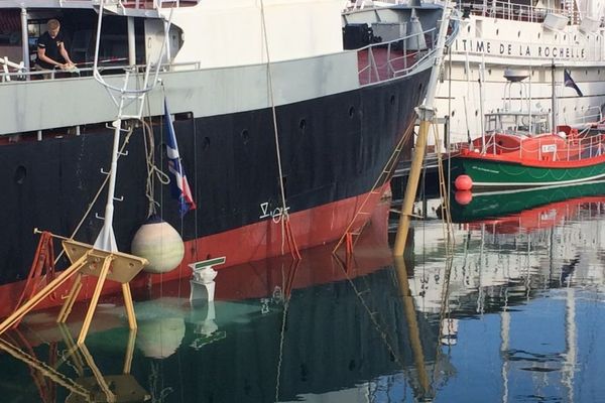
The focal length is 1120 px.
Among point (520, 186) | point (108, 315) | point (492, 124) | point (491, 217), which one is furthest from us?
point (492, 124)

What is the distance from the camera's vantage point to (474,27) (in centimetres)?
4088

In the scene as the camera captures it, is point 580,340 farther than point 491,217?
No

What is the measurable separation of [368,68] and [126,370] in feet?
33.8

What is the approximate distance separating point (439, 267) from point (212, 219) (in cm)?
427

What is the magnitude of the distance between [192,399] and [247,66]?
292 inches

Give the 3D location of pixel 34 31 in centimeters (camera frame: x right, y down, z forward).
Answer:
(-410, -260, 1717)

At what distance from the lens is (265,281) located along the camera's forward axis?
56.6ft

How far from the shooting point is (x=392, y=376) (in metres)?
12.5

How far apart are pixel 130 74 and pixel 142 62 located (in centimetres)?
152

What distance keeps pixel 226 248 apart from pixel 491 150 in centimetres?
1821

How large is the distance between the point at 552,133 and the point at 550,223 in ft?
38.6

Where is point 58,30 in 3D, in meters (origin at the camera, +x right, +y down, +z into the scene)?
(-3.55, -2.49, 16.34)

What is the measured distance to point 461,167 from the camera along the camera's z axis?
3241cm

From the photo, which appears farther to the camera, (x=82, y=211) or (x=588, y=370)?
(x=82, y=211)

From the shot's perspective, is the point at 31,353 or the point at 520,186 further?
the point at 520,186

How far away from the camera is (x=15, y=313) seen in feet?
43.1

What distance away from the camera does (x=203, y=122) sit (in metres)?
17.0

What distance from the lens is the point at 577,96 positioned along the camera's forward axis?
49.1 metres

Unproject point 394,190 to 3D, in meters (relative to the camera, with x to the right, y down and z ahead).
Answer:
(2.58, -0.30, 31.28)

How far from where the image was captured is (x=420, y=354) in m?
13.4

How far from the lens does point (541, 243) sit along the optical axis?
883 inches

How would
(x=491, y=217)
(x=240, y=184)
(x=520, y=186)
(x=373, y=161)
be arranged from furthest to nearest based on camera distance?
(x=520, y=186)
(x=491, y=217)
(x=373, y=161)
(x=240, y=184)
